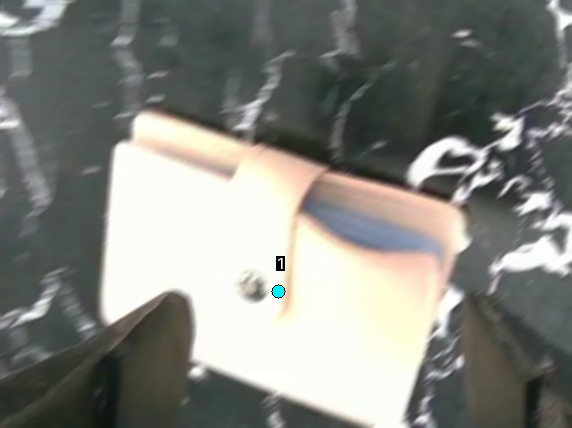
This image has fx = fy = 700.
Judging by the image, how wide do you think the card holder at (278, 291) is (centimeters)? 10.7 centimetres
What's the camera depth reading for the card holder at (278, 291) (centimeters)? 20.1 centimetres
